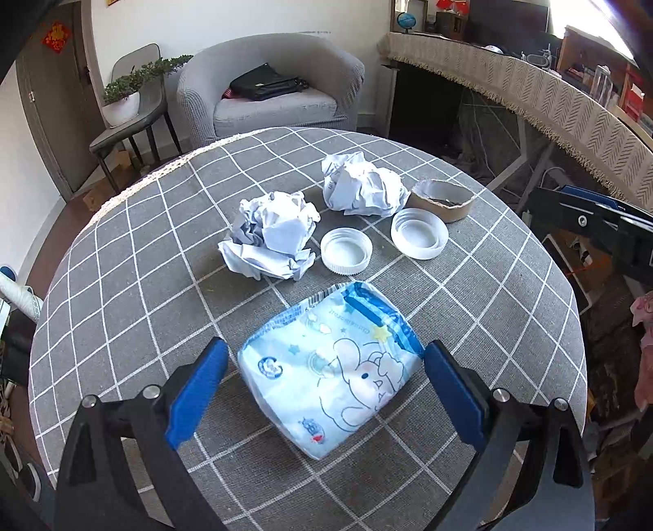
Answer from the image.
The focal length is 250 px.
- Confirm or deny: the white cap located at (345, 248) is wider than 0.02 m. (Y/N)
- Y
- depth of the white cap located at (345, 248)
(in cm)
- 16.0 cm
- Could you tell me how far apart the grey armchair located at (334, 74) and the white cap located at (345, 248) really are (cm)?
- 99.2 cm
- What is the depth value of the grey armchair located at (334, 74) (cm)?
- 78.2 cm
